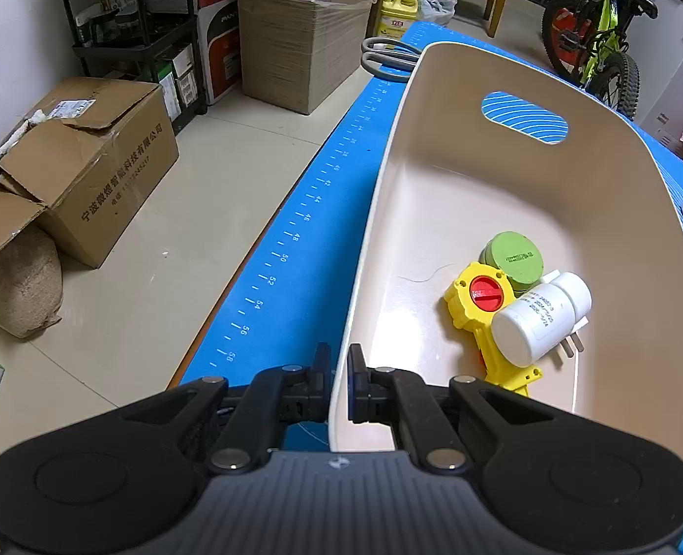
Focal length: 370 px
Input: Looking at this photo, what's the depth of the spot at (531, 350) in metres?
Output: 0.181 m, roughly.
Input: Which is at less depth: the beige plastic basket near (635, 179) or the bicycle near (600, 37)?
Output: The beige plastic basket is closer.
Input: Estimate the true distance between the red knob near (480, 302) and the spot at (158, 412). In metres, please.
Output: Estimated: 0.202 m.
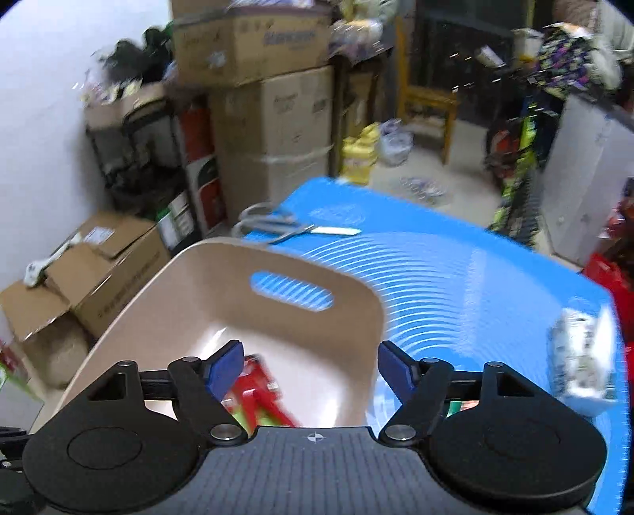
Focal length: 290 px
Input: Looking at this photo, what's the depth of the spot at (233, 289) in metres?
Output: 0.300 m, roughly.
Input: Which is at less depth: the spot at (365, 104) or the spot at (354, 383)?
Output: The spot at (354, 383) is closer.
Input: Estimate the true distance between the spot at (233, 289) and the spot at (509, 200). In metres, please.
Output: Estimated: 0.938 m.
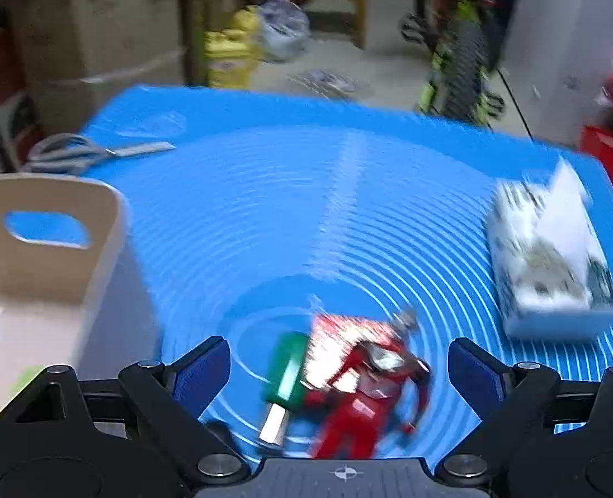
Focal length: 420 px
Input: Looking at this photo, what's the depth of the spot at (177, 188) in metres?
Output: 0.396 m, roughly.
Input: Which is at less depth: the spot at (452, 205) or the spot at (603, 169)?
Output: The spot at (452, 205) is closer.
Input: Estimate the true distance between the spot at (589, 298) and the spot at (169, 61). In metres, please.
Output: Estimated: 1.137 m.
